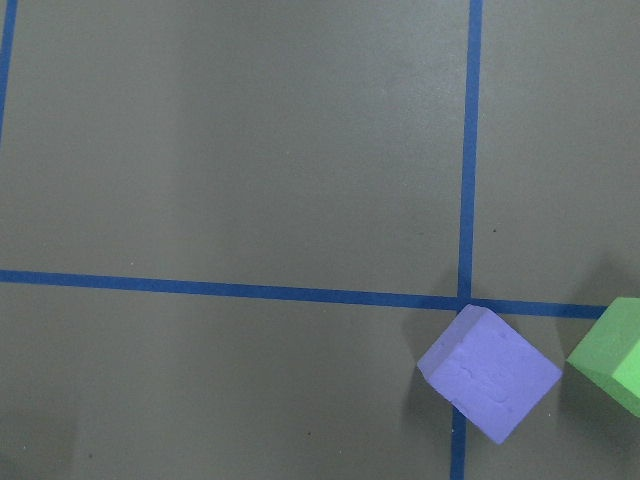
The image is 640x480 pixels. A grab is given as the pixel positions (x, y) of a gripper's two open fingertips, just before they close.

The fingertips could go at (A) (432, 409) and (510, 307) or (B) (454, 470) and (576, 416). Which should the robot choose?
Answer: A

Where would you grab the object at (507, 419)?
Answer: [[445, 418], [515, 315]]

